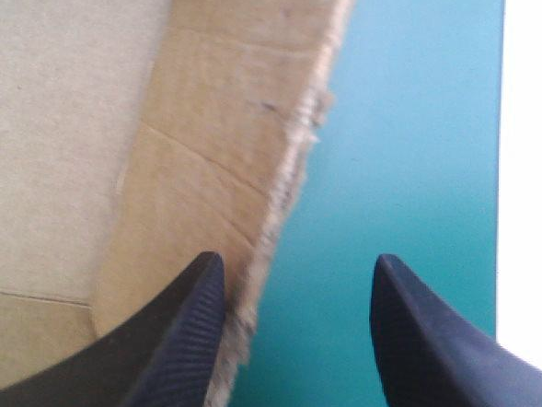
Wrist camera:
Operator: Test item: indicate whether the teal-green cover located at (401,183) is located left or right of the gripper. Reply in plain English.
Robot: Measured against the claw, the teal-green cover located at (401,183) lies right.
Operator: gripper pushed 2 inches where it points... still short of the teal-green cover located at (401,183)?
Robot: Yes
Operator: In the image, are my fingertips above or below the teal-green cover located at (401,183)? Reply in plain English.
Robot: In the image, the fingertips are below the teal-green cover located at (401,183).
